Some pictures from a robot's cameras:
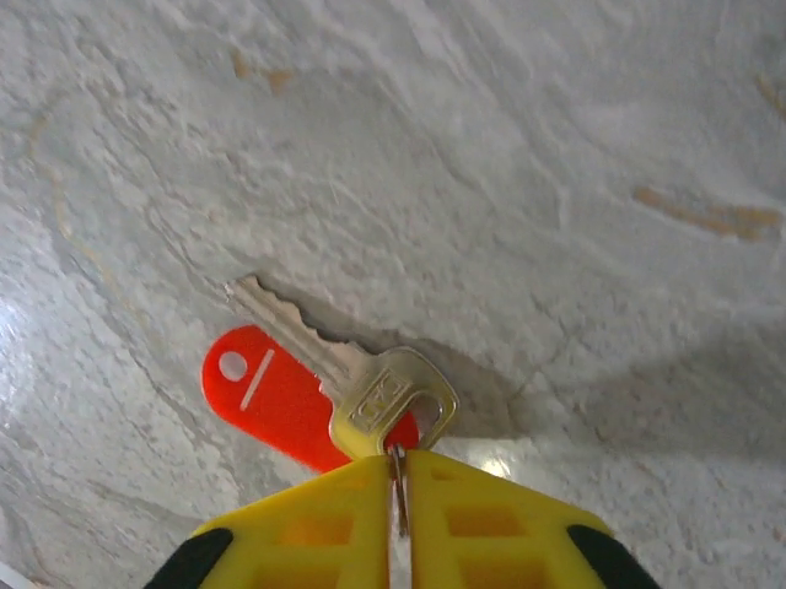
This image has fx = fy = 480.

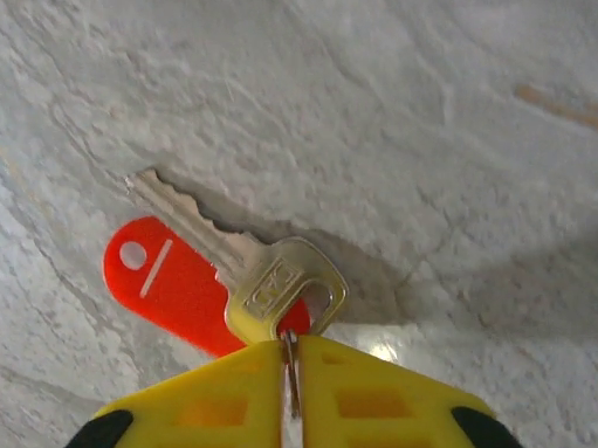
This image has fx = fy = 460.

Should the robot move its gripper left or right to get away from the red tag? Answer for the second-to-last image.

Right.

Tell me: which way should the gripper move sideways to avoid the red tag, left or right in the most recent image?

Right.

